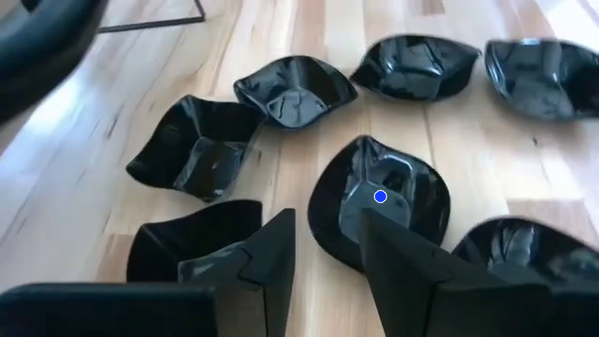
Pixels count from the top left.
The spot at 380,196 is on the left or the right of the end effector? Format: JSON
{"value": "right"}
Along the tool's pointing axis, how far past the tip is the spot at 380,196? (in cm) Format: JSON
{"value_cm": 10.4}
